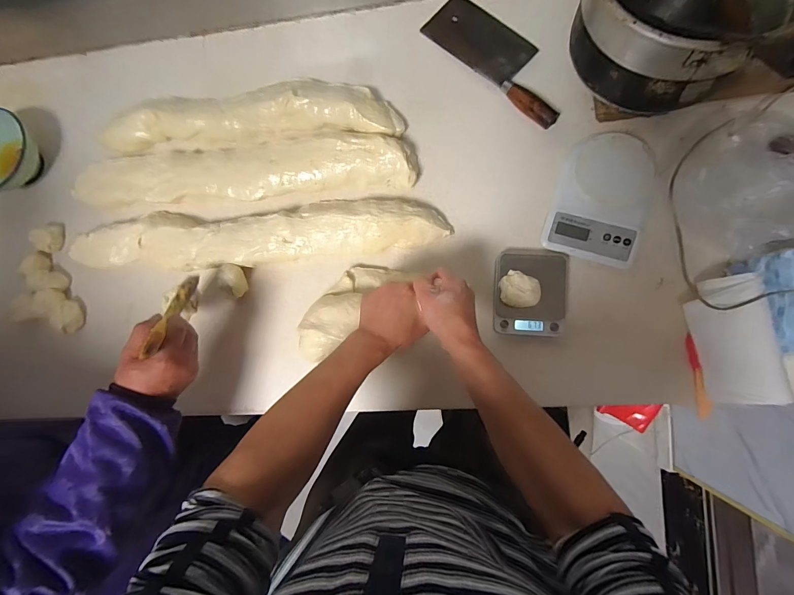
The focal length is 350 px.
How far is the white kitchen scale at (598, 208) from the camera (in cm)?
56.0
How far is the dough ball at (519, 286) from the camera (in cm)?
52.6
